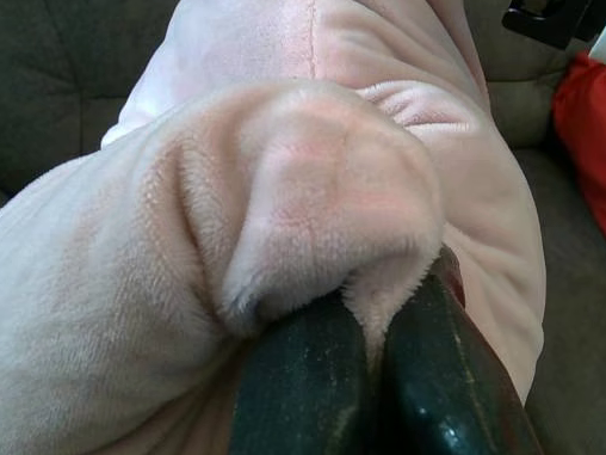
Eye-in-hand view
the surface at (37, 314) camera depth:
0.069 m.
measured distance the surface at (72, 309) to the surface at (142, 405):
0.020 m.
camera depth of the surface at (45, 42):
0.454 m.
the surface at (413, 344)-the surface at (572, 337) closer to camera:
The surface at (413, 344).
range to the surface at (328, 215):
0.061 m.
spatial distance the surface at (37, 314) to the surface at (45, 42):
0.473 m.
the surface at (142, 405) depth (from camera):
0.076 m.
